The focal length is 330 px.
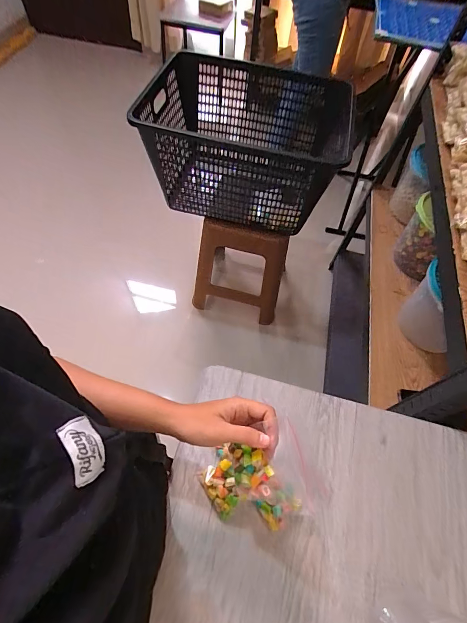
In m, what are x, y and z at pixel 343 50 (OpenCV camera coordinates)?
(0.698, -1.653, 2.099)

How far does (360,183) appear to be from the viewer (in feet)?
6.189

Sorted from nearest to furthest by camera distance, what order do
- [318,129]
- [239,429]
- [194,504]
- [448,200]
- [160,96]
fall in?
[239,429], [194,504], [448,200], [160,96], [318,129]

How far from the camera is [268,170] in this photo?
0.859 m

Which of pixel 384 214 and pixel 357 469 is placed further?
pixel 384 214

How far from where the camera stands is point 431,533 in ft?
1.448

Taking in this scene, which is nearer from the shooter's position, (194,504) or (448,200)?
(194,504)

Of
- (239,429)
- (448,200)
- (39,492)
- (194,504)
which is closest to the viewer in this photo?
(39,492)

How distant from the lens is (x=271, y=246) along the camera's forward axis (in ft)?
3.635

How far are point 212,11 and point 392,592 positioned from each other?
2689mm

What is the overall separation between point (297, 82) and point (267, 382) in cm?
93.6

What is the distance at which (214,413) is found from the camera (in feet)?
1.130

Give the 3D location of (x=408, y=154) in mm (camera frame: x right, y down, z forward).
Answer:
(600, -538, 1140)

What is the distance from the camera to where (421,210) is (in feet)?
2.979

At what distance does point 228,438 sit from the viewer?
1.084 feet

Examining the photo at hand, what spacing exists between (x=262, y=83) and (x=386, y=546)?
1.173 metres

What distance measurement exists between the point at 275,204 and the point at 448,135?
42.5 cm

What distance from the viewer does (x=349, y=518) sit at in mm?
443

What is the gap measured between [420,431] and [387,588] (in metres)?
0.212

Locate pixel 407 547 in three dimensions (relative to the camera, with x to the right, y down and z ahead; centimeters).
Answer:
(22.6, 30.7, 43.1)

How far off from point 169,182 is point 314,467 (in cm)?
88.3

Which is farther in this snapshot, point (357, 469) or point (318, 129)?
point (318, 129)

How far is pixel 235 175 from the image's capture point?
2.930 ft
